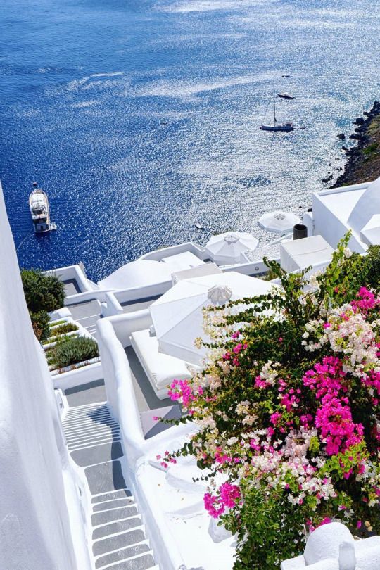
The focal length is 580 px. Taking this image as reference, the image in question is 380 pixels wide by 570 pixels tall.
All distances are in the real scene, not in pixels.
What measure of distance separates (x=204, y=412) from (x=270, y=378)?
3.34ft

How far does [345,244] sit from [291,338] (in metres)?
1.58

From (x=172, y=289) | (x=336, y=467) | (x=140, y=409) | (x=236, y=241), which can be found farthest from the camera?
(x=236, y=241)

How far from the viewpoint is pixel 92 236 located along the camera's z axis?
57.8 m

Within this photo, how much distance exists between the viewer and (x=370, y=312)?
24.7 feet

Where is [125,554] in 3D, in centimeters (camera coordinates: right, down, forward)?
(-96, 404, 876)

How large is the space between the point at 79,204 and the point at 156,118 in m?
22.4

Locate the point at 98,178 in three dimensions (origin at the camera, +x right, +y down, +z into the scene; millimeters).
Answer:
(-10470, -12155, 66625)

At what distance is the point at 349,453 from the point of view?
234 inches

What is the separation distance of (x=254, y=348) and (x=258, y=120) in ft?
241

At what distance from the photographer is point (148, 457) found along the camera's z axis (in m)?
10.3

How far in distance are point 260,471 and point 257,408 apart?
33.1 inches

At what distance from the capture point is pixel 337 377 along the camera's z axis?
265 inches

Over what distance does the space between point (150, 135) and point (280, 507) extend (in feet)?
236

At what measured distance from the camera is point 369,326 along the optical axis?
22.0ft

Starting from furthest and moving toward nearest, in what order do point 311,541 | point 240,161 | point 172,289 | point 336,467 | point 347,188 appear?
point 240,161 → point 347,188 → point 172,289 → point 336,467 → point 311,541

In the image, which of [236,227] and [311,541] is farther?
[236,227]

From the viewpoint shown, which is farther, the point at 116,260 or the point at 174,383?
the point at 116,260

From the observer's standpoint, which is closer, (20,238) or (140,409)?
(140,409)

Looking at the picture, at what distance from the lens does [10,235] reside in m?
7.02

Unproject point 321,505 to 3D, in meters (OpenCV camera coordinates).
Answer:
(1.38, 2.32, 6.15)

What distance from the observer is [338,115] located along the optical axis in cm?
7656

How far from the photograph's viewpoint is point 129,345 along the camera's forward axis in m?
16.4
